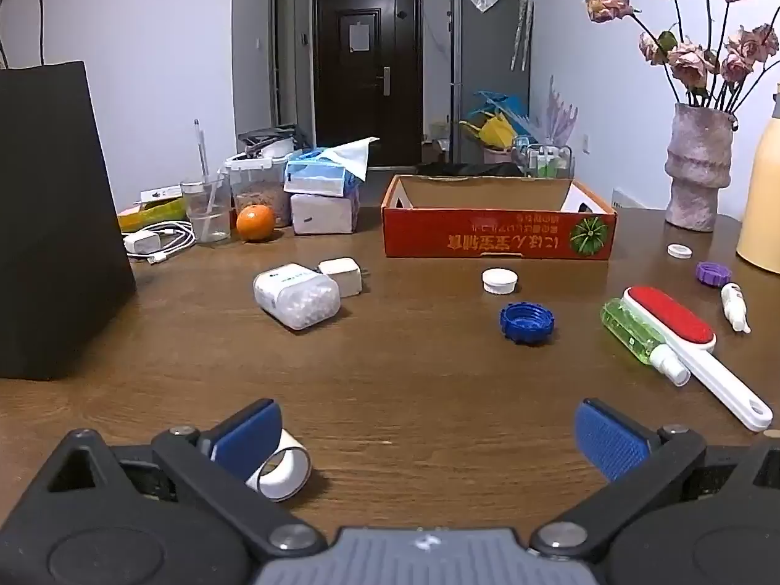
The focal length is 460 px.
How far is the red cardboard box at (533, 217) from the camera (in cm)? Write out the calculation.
Actual size ≈ 32.5 cm
Edge pixels: (382, 215), (616, 219)
Size in the image = √((616 − 382)² + (219 − 215)²) = 234 px
Depth = focal length × actual size ÷ size in the image = 460 × 32.5 ÷ 234 = 63.9 cm
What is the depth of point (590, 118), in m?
1.994
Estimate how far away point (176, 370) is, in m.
0.388
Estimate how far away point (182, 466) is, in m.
0.075
